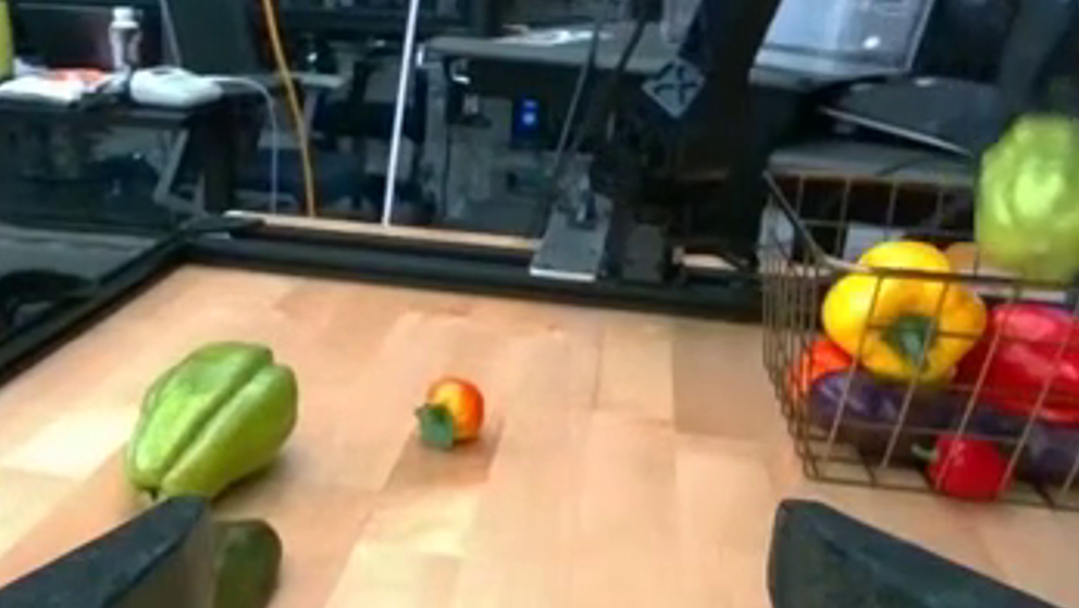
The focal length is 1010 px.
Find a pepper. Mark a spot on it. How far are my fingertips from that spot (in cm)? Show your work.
Where the fingertips would meet: at (505, 540), depth ~ 11.0 cm
Pepper: at (903, 311), depth ~ 50.7 cm
Ahead = object depth - fingertip depth = 50.7 - 11.0 = 39.7 cm
Right of the fingertips ~ 23.9 cm
Down from the fingertips ~ -4.6 cm
Distance = sqrt(ahead**2 + right**2 + down**2) = sqrt(39.7**2 + 23.9**2 + (-4.6)**2) = 46.6 cm
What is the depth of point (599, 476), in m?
0.519
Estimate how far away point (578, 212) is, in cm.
84.7
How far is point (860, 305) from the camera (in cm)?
52.3
